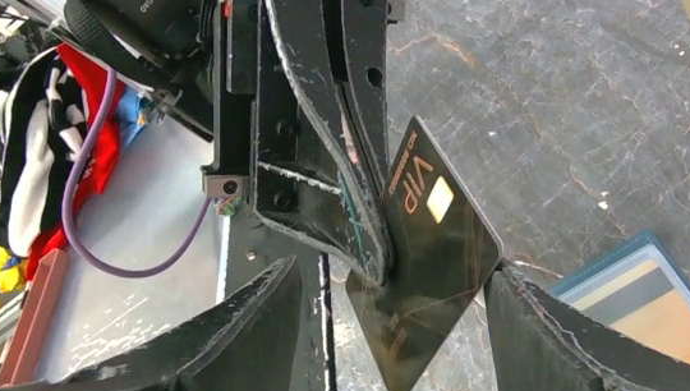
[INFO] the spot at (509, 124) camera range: 15.4 in
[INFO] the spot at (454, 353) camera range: 12.9 in
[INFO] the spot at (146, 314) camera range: 23.4 in
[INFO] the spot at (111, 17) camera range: 10.4 in
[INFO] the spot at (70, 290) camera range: 29.7 in
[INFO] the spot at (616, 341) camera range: 3.3 in
